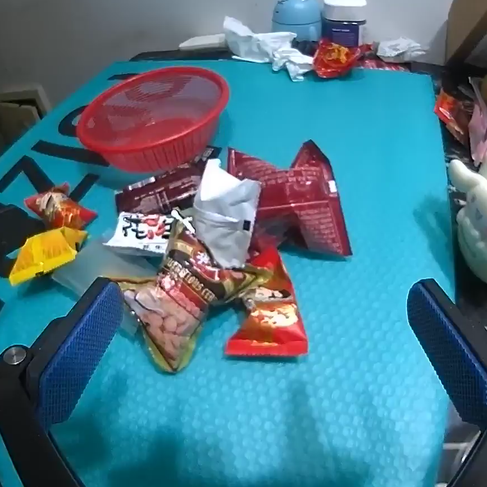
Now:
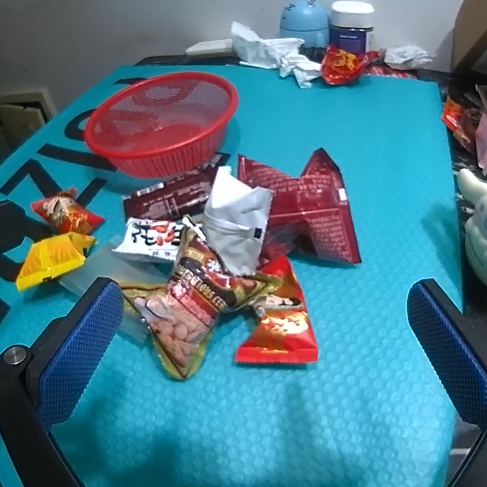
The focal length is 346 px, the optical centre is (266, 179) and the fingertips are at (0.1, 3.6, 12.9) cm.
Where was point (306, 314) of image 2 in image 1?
[296, 307]
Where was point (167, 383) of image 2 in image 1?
[158, 377]
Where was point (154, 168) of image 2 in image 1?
[146, 162]
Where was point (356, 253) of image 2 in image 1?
[347, 245]
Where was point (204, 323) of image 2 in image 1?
[193, 316]
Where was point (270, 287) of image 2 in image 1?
[260, 279]
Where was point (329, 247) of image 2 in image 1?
[319, 240]
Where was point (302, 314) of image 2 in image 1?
[291, 307]
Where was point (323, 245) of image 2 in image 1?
[313, 237]
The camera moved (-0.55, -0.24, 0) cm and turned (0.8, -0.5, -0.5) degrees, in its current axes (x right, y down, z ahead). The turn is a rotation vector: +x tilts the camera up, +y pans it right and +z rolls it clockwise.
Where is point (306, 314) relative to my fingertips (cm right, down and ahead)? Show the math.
Match in image 1: (296, 307)
Lens distortion: small
Corrected for the turn = (296, 307) rotated by (-0.8, 0.5, 0.5) degrees = (298, 313)
Shift in x = 298 - 306 = -8 px, too small to triangulate
Estimated depth ≈ 21.3 cm
Right of the camera ≈ 2.6 cm
Down from the camera ≈ 8.9 cm
Offset = (right, down, depth) - fingertips = (2.6, 8.9, 21.3) - (0.1, 3.6, 12.9) = (2.5, 5.3, 8.4) cm
Between the fingers? no
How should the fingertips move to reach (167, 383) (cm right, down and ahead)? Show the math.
Match in image 1: (158, 377)
Lens distortion: too large to triangulate
Estimated depth ≈ 20.5 cm
Right of the camera ≈ -7.0 cm
Down from the camera ≈ 14.4 cm
Offset = (right, down, depth) - fingertips = (-7.0, 14.4, 20.5) - (0.1, 3.6, 12.9) = (-7.1, 10.8, 7.6) cm
Between the fingers? no
